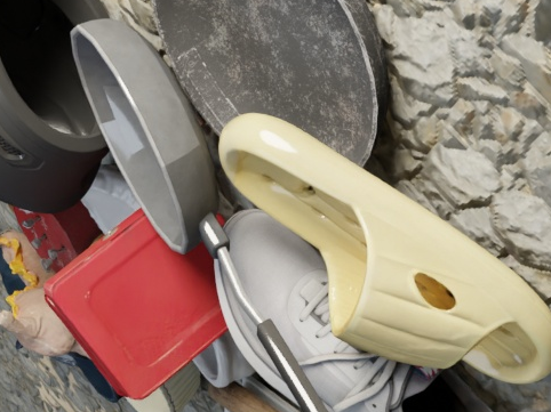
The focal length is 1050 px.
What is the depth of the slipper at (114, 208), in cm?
98.8
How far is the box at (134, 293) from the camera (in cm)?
88.2
